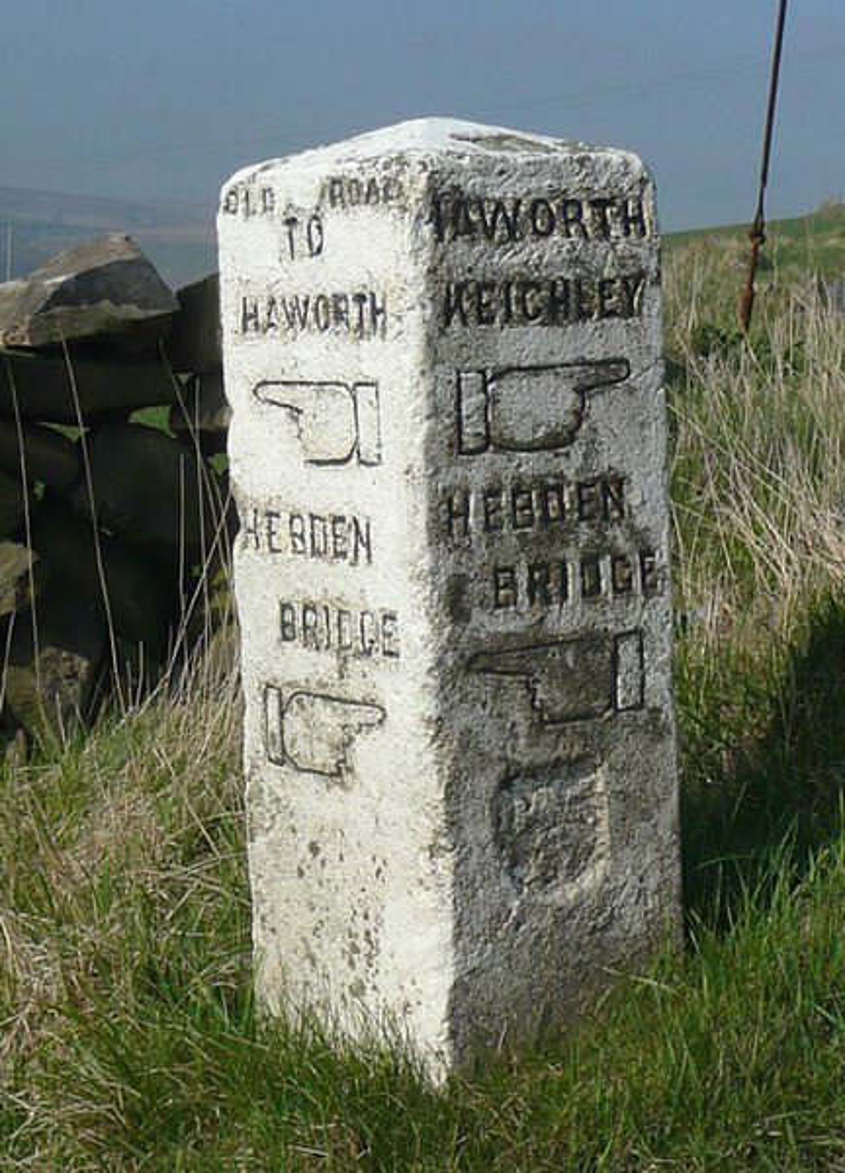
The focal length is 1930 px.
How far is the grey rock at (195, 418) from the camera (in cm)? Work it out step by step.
Edges: (207, 372), (207, 454)
Physical size: about 25.3 cm
Apparent size = 454 - 372 = 82 px
Depth = focal length * physical size / apparent size = 1930 * 25.3 / 82 = 595.5 cm
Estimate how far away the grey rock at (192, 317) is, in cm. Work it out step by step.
Edges: (195, 281), (196, 373)
Physical size: about 27.6 cm
Apparent size = sqrt((196 - 195)^2 + (373 - 281)^2) = 92 px
Depth = focal length * physical size / apparent size = 1930 * 27.6 / 92 = 579.0 cm
